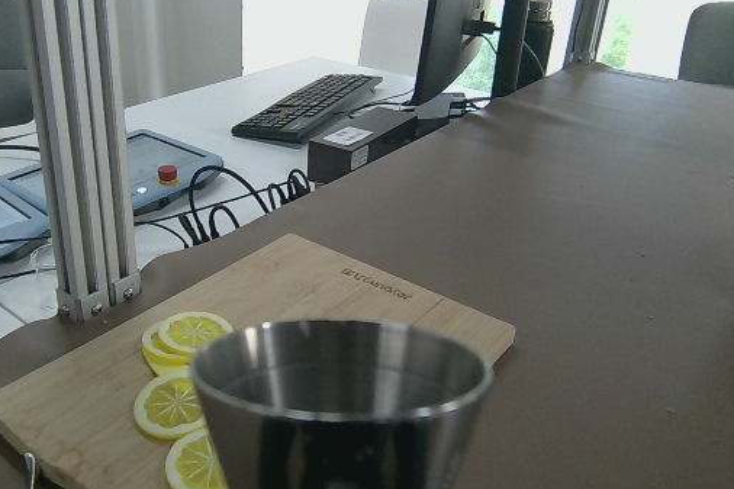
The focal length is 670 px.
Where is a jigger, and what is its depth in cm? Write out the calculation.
Pixel: (306, 485)
Edge pixels: (215, 446), (464, 446)
Size in pixels = 464 - 215 = 249 px
Physical size ~ 7.4 cm
Depth = focal length * physical size / size in pixels = 670 * 7.4 / 249 = 19.9 cm
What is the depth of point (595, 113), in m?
1.095
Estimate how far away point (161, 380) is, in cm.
46.2
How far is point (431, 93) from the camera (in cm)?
104.6
